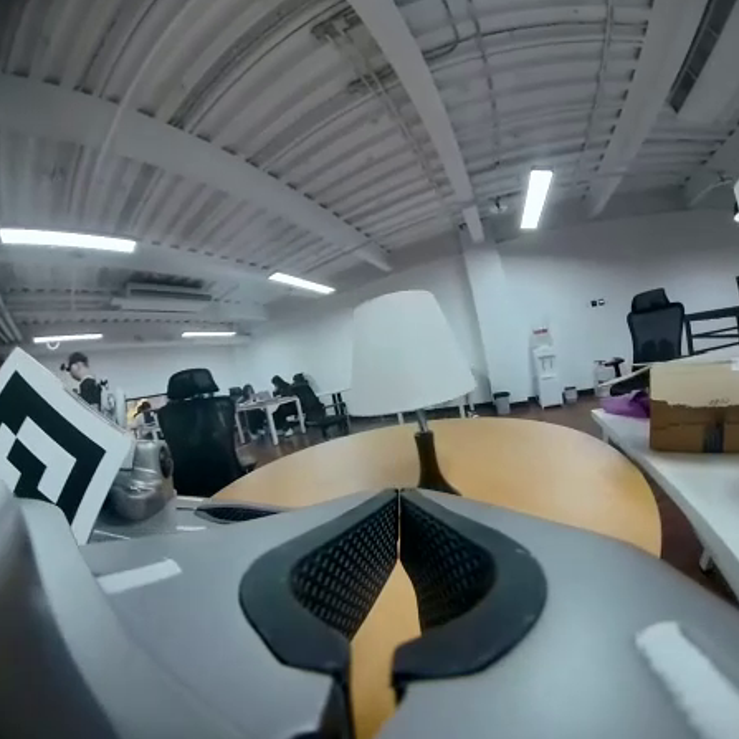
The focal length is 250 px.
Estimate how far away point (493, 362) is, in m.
3.686
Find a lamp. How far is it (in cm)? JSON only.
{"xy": [410, 352], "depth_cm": 33.9}
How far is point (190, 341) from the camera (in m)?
4.571
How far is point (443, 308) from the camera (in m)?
4.021
